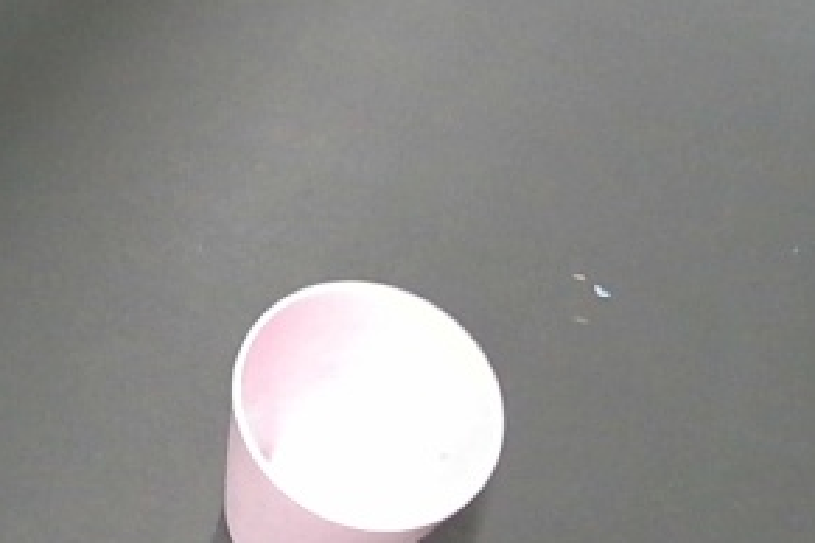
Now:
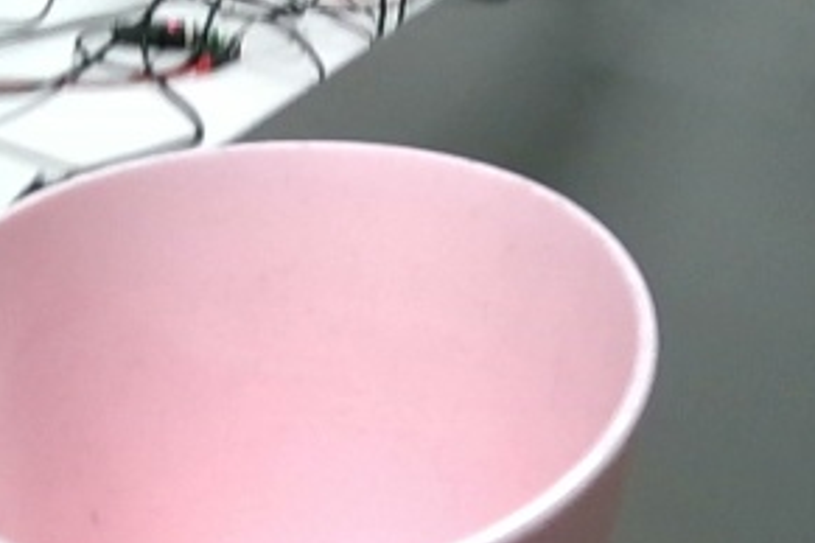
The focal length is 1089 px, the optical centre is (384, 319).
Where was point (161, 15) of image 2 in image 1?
out of view
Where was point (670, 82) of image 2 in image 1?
out of view
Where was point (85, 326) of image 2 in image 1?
out of view
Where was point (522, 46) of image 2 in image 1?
out of view
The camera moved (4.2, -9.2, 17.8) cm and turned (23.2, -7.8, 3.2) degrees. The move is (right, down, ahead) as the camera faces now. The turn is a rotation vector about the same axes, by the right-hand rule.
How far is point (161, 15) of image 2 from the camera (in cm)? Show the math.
In image 1: out of view, so can't triangulate
Estimated depth: about 91.6 cm
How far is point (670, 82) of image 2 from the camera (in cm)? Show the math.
In image 1: out of view, so can't triangulate
Estimated depth: about 95.4 cm
